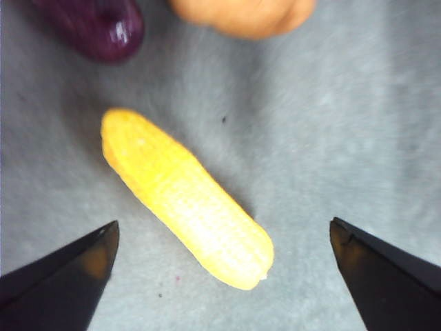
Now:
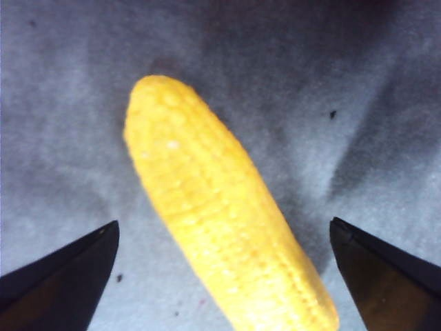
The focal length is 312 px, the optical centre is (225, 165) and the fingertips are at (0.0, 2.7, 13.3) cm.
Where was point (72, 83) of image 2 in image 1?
[52, 130]
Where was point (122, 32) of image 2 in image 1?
[84, 92]
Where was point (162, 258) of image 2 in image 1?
[139, 249]
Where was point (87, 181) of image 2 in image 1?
[72, 199]
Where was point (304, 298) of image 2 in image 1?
[245, 221]
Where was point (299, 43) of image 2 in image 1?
[192, 82]
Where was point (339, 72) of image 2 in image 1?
[219, 95]
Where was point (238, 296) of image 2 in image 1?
[205, 231]
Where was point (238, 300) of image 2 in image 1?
[204, 234]
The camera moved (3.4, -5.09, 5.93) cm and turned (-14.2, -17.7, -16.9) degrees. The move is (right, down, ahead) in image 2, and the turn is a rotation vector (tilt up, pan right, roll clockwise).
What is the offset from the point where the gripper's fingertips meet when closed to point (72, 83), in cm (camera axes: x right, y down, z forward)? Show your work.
In image 1: (52, 130)
Lens distortion: small
Corrected for the turn = (52, 130) rotated by (14.2, 17.7, 16.9) degrees = (181, 22)
Parallax in x = 181 - 72 = 109 px
Pixels from centre = 181 - 225 = -44 px
Depth = (focal length * move right - pixels from centre * move ahead) / parallax = (312 * 3.4 - (-44) * 5.93) / 109 = (1060.8 - (-260.92)) / 109 = 1321.72 / 109 = 12.1 cm
Right of the camera = (x - centre x) * depth / focal length = (72 - 225) * 12.1 / 312 = -5.9 cm
Down from the camera = (y - centre y) * depth / focal length = (83 - 165) * 12.1 / 312 = -3.2 cm
Offset = (right, down, depth) - fingertips = (-5.9, -3.2, 12.1) - (0.0, 2.7, 13.3) = (-5.9, -5.9, -1.2) cm
Is that point where the fingertips would close? no
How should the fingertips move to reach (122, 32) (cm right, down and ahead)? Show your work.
In image 1: (84, 92)
Lens distortion: small
Corrected for the turn = (84, 92) rotated by (14.2, 17.7, 16.9) degrees = (218, -13)
Parallax in x = 218 - 122 = 96 px
Pixels from centre = 218 - 225 = -7 px
Depth = (focal length * move right - pixels from centre * move ahead) / parallax = (312 * 3.4 - (-7) * 5.93) / 96 = (1060.8 - (-41.51)) / 96 = 1102.31 / 96 = 11.5 cm
Right of the camera = (x - centre x) * depth / focal length = (122 - 225) * 11.5 / 312 = -3.8 cm
Down from the camera = (y - centre y) * depth / focal length = (32 - 165) * 11.5 / 312 = -4.9 cm
Offset = (right, down, depth) - fingertips = (-3.8, -4.9, 11.5) - (0.0, 2.7, 13.3) = (-3.8, -7.6, -1.8) cm
Is that point where the fingertips would close? no
